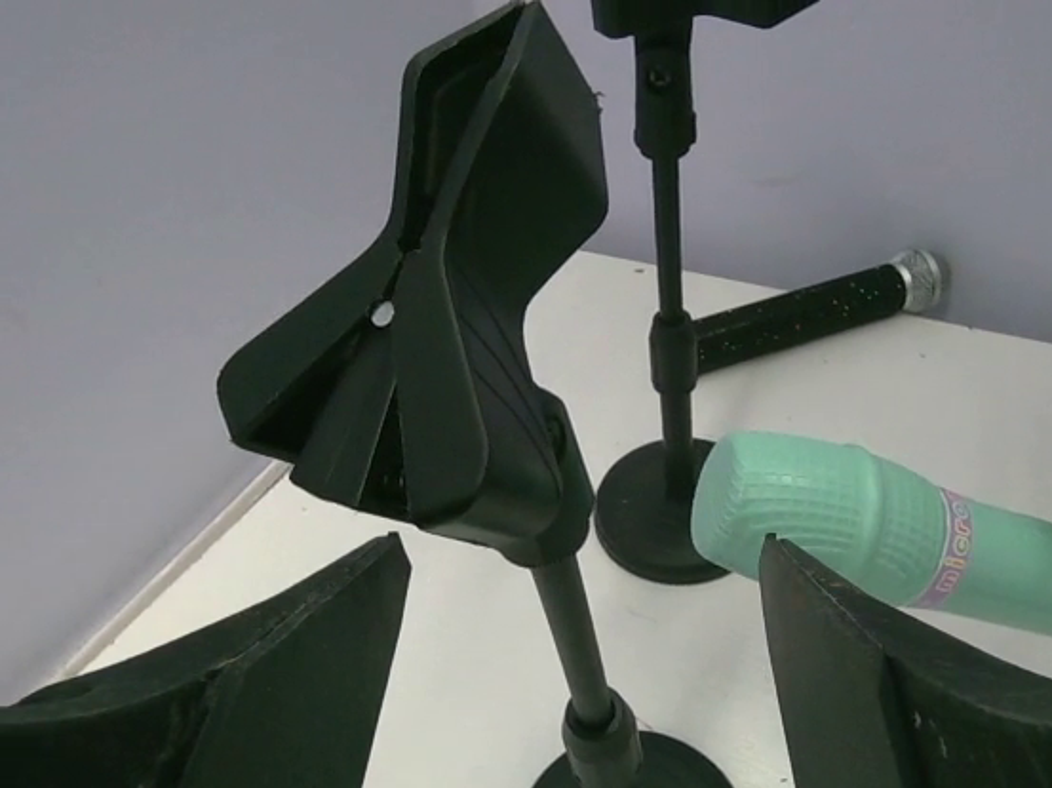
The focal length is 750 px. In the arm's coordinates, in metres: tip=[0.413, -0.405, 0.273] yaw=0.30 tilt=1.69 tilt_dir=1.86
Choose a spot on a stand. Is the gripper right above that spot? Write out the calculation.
Stand: pixel (643, 503)
Spot straight below the gripper: (582, 559)
Error right in the image ≈ -0.001 m
Error up in the image ≈ 0.224 m
Image right, in the arm's axes = (cos(yaw), sin(yaw)) = (cos(0.30), sin(0.30)) = (0.955, 0.296)
Image up, in the arm's axes = (-sin(yaw), cos(yaw)) = (-0.296, 0.955)
Move = error right · image right + error up · image up = -0.001 · (0.955, 0.296) + 0.224 · (-0.296, 0.955) = (-0.067, 0.214) m
Target = tip + move = (0.413, -0.405) + (-0.067, 0.214) = (0.346, -0.191) m
Length of the move = √((-0.067)² + 0.214²) = 0.224 m
Lined up (within 0.02 m)? 0.224 ≥ 0.02, so no
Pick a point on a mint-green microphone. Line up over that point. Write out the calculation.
Mint-green microphone: pixel (923, 547)
Spot straight below the gripper: (582, 559)
Error right in the image ≈ 0.083 m
Error up in the image ≈ 0.031 m
Image right, in the arm's axes = (cos(yaw), sin(yaw)) = (cos(0.30), sin(0.30)) = (0.955, 0.296)
Image up, in the arm's axes = (-sin(yaw), cos(yaw)) = (-0.296, 0.955)
Move = error right · image right + error up · image up = 0.083 · (0.955, 0.296) + 0.031 · (-0.296, 0.955) = (0.070, 0.054) m
Target = tip + move = (0.413, -0.405) + (0.070, 0.054) = (0.483, -0.351) m
Length of the move = √(0.070² + 0.054²) = 0.088 m
Lined up to begin with (within 0.02 m)? 0.088 ≥ 0.02, so no
